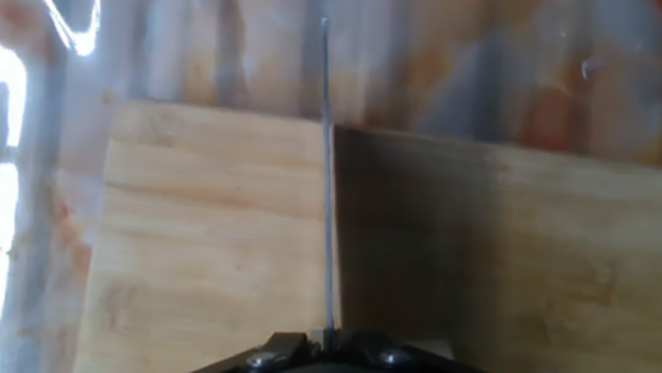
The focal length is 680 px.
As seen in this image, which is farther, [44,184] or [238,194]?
[44,184]

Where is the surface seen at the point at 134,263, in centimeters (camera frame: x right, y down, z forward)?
(-8.4, 3.2, 29.5)

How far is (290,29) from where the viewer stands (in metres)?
0.31

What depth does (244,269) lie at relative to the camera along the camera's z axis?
29.2cm

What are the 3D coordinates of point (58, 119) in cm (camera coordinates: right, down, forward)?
(-12.5, -3.1, 31.6)

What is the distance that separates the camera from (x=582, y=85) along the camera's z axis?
0.976 ft

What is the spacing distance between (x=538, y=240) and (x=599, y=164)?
0.04 metres

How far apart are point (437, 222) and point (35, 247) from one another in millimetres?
182

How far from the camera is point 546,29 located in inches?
11.77

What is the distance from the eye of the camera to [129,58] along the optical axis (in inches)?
12.34

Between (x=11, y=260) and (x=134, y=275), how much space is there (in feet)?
0.21

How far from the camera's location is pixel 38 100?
12.48 inches

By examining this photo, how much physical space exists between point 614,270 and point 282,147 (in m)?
0.15

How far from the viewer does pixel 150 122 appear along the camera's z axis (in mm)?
296

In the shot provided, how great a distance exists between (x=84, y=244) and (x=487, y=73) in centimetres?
19.7

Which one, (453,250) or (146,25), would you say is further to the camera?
(146,25)

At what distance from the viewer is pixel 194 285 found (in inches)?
11.56

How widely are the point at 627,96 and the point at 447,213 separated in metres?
0.10

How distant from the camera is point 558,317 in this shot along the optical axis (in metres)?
0.28

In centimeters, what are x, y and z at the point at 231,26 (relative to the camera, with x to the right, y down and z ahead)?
(-4.6, -7.3, 31.0)

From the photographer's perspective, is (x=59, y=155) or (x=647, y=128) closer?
(x=647, y=128)
